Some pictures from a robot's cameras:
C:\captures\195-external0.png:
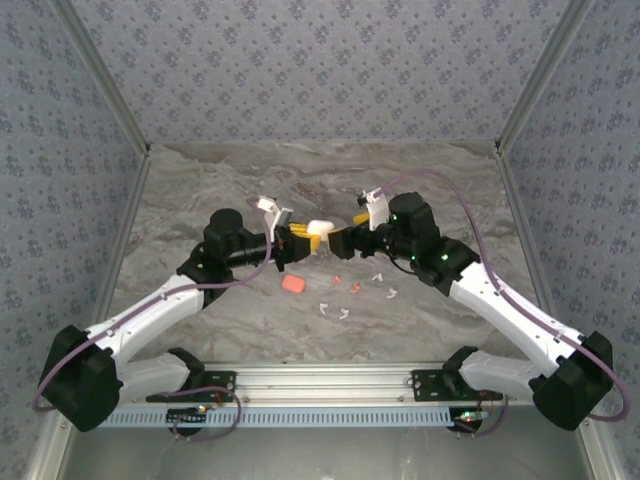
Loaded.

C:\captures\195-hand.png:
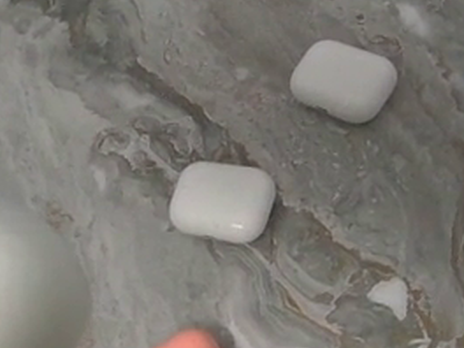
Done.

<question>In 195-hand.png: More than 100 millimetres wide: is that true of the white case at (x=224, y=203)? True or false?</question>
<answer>False</answer>
